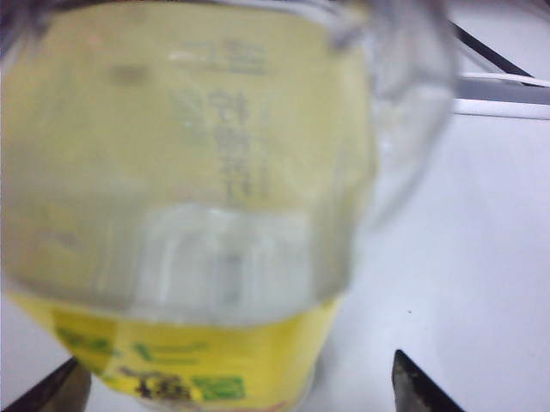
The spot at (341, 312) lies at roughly 0.152 m from the camera.
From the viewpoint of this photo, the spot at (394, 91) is 0.234 m away.
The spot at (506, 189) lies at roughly 0.196 m from the camera.
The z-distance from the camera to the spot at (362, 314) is 0.152 m.
